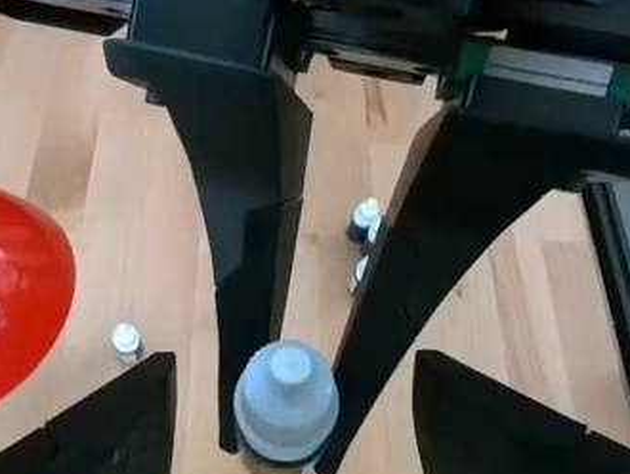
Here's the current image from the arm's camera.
Distance of the small bottle at (x=287, y=400) from the gripper fingertips? No need to be exact. Answer in a sentence.
Answer: The small bottle at (x=287, y=400) lies roughly 1 cm from the fingertips.
